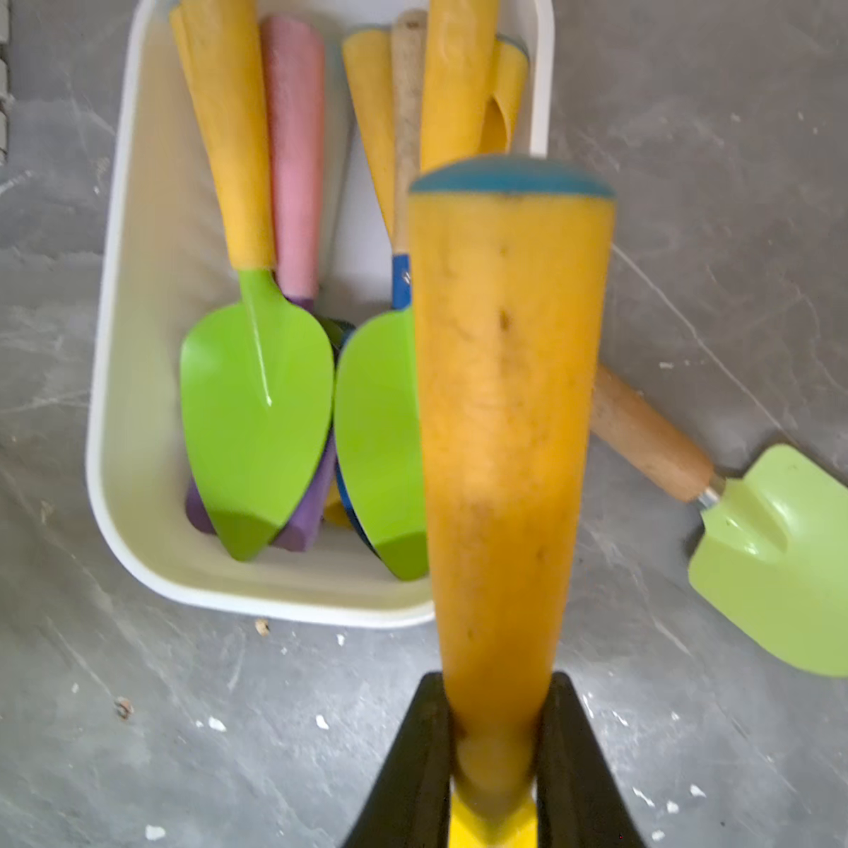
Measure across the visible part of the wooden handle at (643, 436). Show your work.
Actual size ≈ 2.2 cm
Edge pixels: (626, 458), (661, 416)
Apparent size = √((661 − 626)² + (458 − 416)²) = 55 px
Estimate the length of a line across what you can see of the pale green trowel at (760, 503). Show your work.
Actual size ≈ 7.2 cm
Edge pixels: (694, 587), (801, 453)
Apparent size = √((801 − 694)² + (587 − 453)²) = 171 px
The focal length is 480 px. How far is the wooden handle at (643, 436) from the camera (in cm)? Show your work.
Distance = focal length × actual size / apparent size = 480 × 2.2 / 55 = 19.2 cm
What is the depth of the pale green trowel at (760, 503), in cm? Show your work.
Distance = focal length × actual size / apparent size = 480 × 7.2 / 171 = 20.2 cm
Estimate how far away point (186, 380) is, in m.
0.209
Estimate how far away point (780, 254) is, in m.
0.222
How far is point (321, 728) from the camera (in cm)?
23.3
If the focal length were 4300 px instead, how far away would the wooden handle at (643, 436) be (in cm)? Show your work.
Distance = focal length × actual size / apparent size = 4300 × 2.2 / 55 = 172.0 cm
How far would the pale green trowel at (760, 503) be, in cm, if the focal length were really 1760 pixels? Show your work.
Distance = focal length × actual size / apparent size = 1760 × 7.2 / 171 = 74.1 cm
